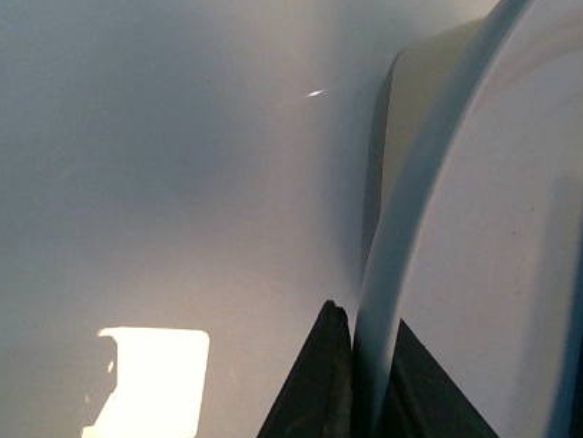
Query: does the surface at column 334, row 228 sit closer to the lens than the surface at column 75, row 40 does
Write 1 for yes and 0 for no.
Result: 0
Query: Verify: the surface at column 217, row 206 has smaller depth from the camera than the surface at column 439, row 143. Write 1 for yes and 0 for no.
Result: 0
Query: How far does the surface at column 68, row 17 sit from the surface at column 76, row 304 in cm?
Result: 18.2cm
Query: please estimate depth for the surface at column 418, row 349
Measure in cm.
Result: 8.5cm
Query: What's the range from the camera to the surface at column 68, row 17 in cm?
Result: 36.3cm
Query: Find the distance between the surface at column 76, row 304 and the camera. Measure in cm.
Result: 35.8cm
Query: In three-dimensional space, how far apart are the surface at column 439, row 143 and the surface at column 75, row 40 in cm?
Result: 34.0cm
